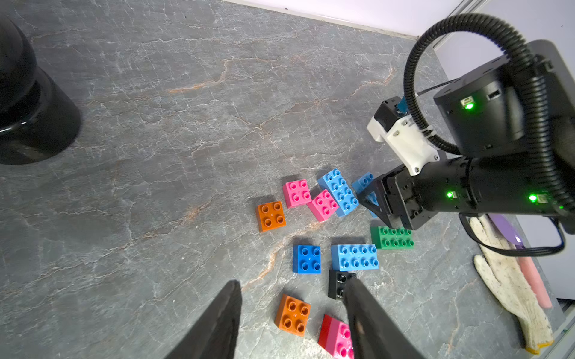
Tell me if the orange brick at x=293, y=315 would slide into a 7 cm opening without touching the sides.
Yes

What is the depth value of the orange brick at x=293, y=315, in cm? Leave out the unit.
23.2

